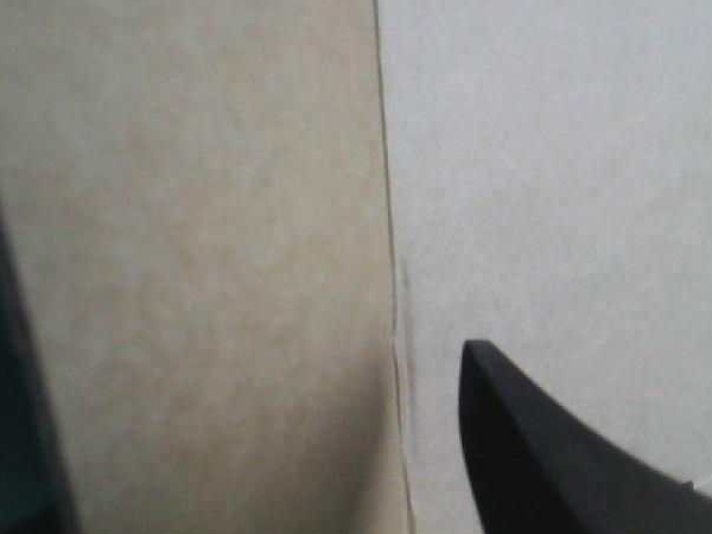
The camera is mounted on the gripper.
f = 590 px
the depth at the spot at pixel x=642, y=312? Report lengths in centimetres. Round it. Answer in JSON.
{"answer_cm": 19}
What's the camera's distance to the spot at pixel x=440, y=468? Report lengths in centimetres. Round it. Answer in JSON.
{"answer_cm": 17}
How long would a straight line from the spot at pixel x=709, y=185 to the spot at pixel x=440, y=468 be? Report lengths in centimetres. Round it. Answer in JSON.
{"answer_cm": 12}
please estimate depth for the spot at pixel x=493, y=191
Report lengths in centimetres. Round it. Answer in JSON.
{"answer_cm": 15}
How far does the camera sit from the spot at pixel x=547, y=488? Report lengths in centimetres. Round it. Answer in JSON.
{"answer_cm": 7}
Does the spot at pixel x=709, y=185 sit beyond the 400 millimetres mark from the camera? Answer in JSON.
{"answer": false}
